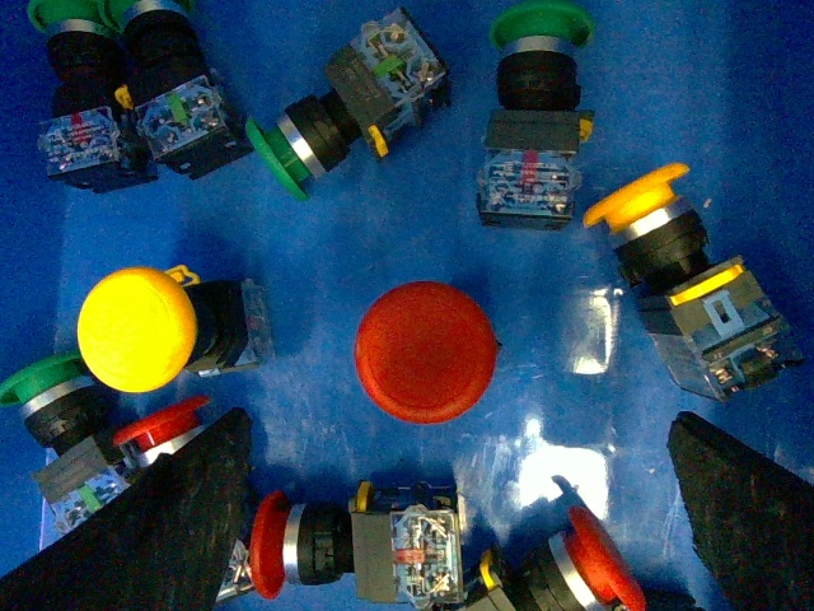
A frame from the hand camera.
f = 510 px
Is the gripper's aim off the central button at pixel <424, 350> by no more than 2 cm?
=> Yep
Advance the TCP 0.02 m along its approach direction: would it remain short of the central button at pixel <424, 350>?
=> Yep
